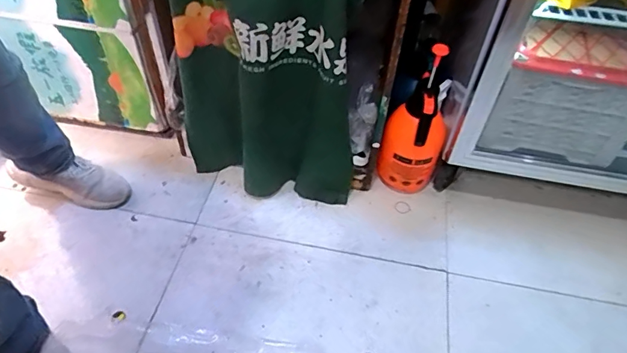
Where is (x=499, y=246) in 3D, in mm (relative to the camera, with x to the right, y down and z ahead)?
(429, 162, 1022)

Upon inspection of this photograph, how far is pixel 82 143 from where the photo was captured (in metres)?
1.244

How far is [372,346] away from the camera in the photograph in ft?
2.907

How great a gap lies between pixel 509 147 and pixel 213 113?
0.662m

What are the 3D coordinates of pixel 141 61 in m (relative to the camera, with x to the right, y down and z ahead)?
(-0.412, -0.275, 1.055)

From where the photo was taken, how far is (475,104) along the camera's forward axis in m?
0.989

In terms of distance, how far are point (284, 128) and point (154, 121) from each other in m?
0.401

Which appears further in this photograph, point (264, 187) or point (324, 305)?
point (264, 187)

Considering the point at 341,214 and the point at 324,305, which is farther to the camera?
the point at 341,214

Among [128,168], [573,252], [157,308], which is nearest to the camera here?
[157,308]

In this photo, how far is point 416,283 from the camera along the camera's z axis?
97.9 cm

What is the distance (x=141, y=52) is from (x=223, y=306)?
2.011 feet

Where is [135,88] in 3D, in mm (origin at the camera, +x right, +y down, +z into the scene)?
(-451, -223, 1119)

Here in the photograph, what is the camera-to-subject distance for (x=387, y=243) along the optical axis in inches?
41.26

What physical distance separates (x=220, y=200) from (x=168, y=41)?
15.53 inches

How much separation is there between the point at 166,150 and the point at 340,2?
0.701 m

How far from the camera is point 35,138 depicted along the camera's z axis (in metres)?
0.954

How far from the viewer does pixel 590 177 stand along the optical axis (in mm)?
960

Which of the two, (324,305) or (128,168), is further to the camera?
(128,168)

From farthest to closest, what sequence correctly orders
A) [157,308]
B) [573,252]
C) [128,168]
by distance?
[128,168]
[573,252]
[157,308]

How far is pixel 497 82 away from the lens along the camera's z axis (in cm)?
90.0

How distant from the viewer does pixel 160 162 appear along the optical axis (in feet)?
4.020

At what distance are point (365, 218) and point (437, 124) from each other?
0.942ft
